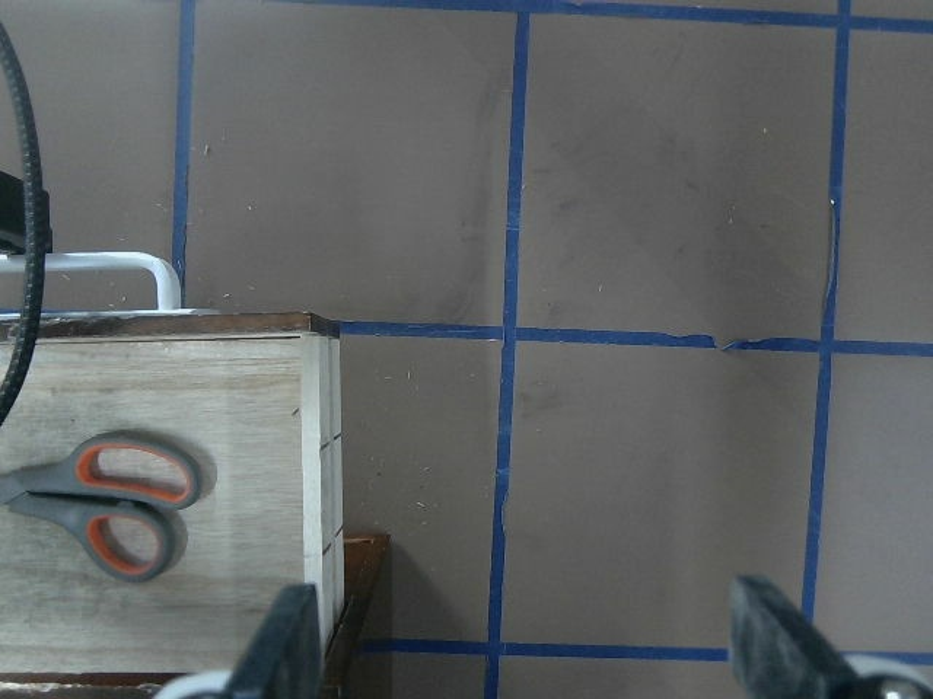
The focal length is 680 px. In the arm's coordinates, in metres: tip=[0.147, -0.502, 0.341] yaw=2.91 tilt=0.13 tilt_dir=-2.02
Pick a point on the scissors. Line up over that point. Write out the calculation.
Scissors: pixel (69, 494)
Going straight down, the gripper lands at: (478, 437)
Gap right in the picture ≈ -0.227 m
Gap up in the picture ≈ -0.010 m
Picture right, in the arm's axes = (cos(yaw), sin(yaw)) = (cos(2.91), sin(2.91)) = (-0.973, 0.230)
Picture up, in the arm's axes = (-sin(yaw), cos(yaw)) = (-0.230, -0.973)
Move = gap right × picture right + gap up × picture up = -0.227 × (-0.973, 0.230) + (-0.010) × (-0.230, -0.973) = (0.223, -0.042) m
Goal = tip + move = (0.147, -0.502) + (0.223, -0.042) = (0.370, -0.544) m
Length of the move = √(0.223² + (-0.042)²) = 0.227 m
Lined up before moving (within 0.02 m)? 0.227 ≥ 0.02, so no
